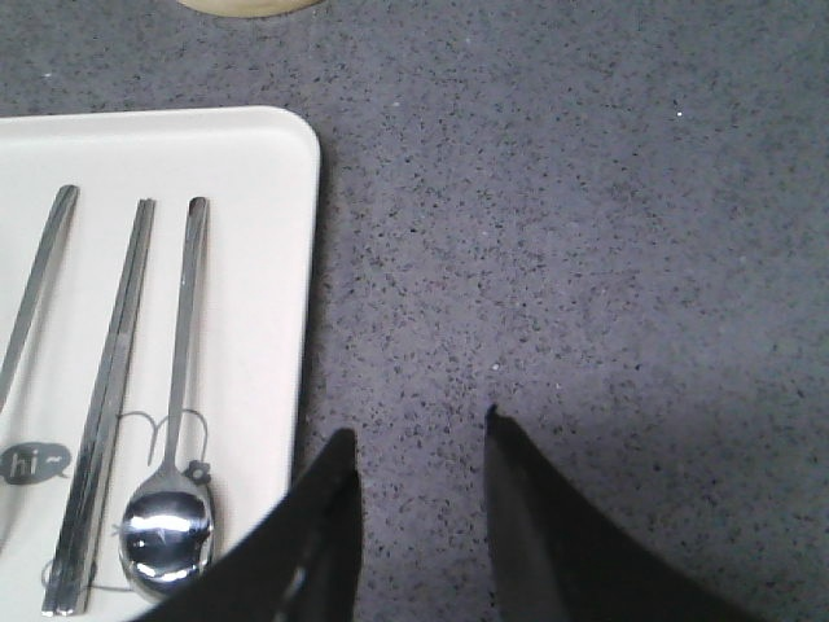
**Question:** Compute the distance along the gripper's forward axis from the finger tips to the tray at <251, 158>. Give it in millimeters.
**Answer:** Approx. 237 mm.

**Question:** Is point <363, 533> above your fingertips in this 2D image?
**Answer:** No.

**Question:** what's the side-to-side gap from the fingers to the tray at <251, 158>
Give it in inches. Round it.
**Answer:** 3 in to the left.

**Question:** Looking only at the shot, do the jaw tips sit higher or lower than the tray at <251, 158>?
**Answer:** Lower.

